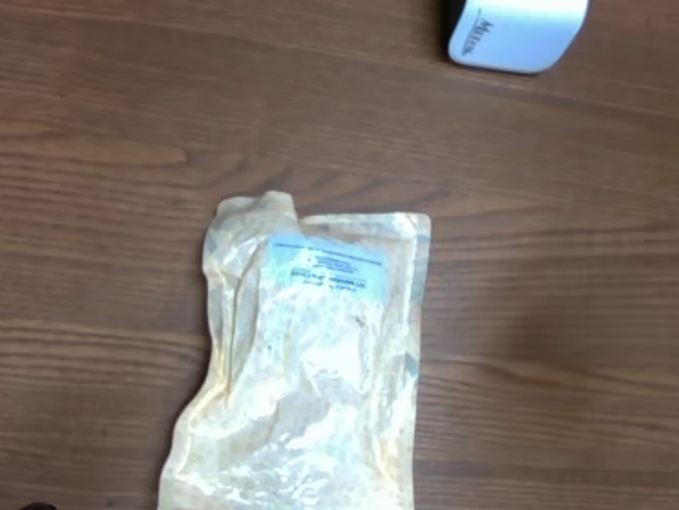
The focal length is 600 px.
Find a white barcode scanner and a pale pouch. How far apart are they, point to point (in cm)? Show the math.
White barcode scanner: pixel (511, 35), depth ≈ 41.6 cm
Pale pouch: pixel (285, 490), depth ≈ 34.5 cm
Difference across the image ≈ 33.7 cm
Depth difference = 41.6 - 34.5 = 7.1 cm
Total distance = √(difference across the image² + depth difference²) = √(33.7² + 7.1²) = 34.4 cm
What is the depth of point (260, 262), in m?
0.346
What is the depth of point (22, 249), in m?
0.356
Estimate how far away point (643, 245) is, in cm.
46.1
